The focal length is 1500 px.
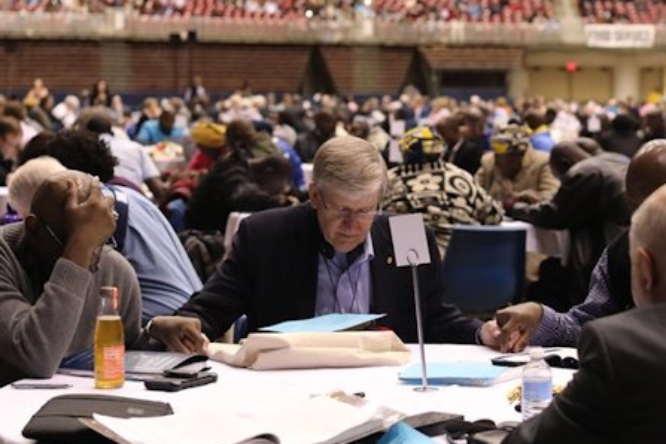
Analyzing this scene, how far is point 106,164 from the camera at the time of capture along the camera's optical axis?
20.0ft

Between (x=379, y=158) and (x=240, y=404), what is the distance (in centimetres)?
117

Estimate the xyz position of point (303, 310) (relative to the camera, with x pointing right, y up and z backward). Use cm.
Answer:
(-10, -29, -496)

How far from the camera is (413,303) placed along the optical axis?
16.3 feet

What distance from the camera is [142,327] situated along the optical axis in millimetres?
4954

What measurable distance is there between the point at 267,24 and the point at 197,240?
27.6 m

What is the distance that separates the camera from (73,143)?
6.00 m

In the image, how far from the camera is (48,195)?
4.26 metres

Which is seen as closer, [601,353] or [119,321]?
[601,353]

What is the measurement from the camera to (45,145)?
638 cm

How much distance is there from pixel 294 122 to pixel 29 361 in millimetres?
13409

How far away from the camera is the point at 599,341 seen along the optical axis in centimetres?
288

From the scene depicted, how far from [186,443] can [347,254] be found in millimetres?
1685

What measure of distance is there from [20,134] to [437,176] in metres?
3.62

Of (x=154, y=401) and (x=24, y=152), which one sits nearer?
(x=154, y=401)

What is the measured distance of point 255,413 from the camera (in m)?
3.65

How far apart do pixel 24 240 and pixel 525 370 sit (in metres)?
1.57

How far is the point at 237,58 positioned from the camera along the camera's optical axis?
35.9 m

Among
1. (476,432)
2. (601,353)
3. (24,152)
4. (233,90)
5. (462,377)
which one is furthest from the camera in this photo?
(233,90)

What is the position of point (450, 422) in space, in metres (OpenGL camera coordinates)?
(0.28, -0.48, -3.59)

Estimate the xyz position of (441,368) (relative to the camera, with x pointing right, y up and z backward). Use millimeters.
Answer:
(310, -417, -4281)

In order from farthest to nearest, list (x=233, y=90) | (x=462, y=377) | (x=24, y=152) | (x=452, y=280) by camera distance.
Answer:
(x=233, y=90), (x=452, y=280), (x=24, y=152), (x=462, y=377)

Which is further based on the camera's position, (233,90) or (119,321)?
(233,90)
